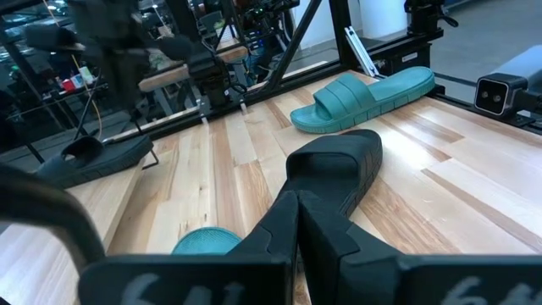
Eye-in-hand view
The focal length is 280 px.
[request] How far from the camera would you say the spot at column 71, row 181 is?
[reply] It's 48.4 centimetres away.
[request] How far from the camera would you say the spot at column 52, row 44 is?
[reply] It's 32.3 centimetres away.
[request] How far from the camera would you say the spot at column 88, row 153 is?
[reply] It's 52.4 centimetres away.
[request] How far from the camera would you say the spot at column 255, row 115 is?
[reply] It's 66.5 centimetres away.
[request] How far from the camera would you say the spot at column 404, row 222 is?
[reply] It's 27.6 centimetres away.
